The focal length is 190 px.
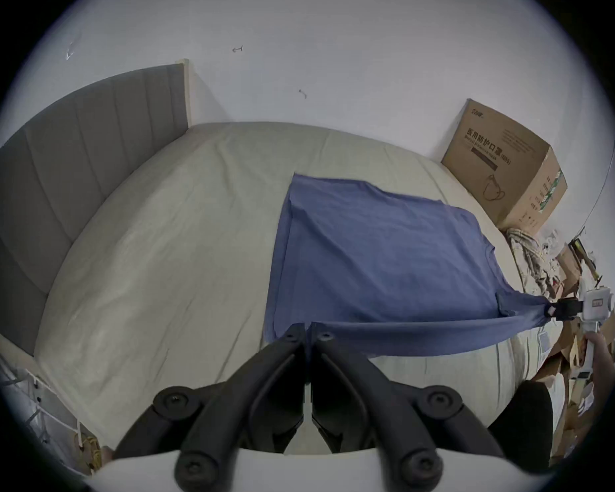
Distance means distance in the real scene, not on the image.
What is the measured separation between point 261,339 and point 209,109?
3.493 ft

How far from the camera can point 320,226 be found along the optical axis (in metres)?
0.352

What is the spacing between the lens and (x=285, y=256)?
29.8cm

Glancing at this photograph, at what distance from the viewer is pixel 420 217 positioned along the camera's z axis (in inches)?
17.29

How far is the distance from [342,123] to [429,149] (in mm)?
571

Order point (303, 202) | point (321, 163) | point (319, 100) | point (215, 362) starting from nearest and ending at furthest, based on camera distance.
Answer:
point (215, 362) → point (303, 202) → point (321, 163) → point (319, 100)

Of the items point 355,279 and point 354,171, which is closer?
point 355,279

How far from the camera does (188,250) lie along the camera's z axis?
0.275 m

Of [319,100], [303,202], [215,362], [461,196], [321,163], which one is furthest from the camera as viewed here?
[319,100]

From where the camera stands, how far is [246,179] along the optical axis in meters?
0.425

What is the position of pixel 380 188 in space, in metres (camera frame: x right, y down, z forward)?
(0.209, -0.164, 0.497)

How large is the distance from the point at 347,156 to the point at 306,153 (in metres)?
0.150

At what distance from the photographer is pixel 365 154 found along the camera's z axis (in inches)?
26.05

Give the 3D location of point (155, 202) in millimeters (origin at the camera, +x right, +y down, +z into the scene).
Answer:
(-352, -102, 337)

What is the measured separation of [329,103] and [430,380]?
1.057m

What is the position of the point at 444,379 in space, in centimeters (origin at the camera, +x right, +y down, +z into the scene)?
(20.7, 20.0, 18.6)

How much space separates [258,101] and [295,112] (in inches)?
7.68

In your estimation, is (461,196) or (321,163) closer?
(321,163)

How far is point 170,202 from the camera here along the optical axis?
0.343 meters

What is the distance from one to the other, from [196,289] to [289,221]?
20.2cm

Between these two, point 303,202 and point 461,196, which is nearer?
point 303,202

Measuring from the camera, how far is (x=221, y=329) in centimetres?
20.8

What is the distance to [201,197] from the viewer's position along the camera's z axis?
36.3 cm
